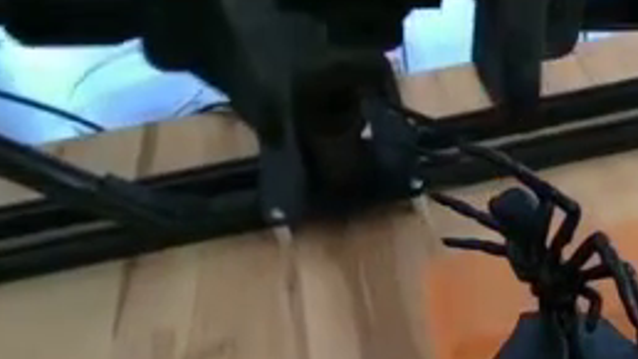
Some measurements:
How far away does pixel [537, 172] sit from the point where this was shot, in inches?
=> Looks like 25.1 inches.
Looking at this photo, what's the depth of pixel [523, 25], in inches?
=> I'd estimate 6.4 inches.
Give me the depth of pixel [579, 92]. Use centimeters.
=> Somewhere near 68.4 centimeters.
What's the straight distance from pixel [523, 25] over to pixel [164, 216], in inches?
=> 19.9 inches or so.
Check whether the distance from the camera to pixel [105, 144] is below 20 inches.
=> Nope.
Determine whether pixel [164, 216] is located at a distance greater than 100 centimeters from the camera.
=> Nope.
